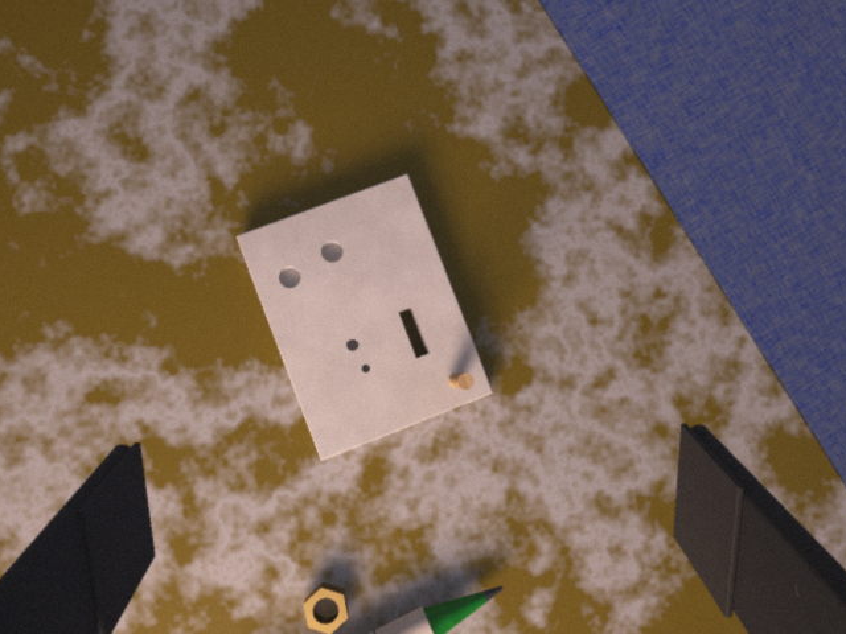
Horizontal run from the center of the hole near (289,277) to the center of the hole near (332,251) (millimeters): 24
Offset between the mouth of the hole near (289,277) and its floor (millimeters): 4
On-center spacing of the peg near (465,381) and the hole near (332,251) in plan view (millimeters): 87
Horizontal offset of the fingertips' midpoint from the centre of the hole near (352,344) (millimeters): 37
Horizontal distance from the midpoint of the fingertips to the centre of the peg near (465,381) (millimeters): 36
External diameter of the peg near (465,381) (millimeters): 7
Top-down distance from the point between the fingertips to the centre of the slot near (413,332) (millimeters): 40
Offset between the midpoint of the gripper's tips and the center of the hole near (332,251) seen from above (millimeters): 83
